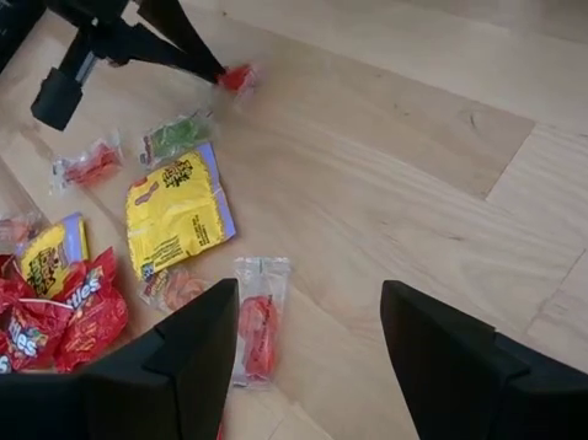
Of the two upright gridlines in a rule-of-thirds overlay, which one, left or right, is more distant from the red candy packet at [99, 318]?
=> right
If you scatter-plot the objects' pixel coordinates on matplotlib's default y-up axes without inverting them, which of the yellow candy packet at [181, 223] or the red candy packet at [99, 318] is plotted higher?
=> the red candy packet
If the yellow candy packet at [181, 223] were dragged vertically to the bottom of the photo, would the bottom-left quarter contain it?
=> yes
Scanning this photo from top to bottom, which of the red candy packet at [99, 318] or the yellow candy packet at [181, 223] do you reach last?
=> the red candy packet
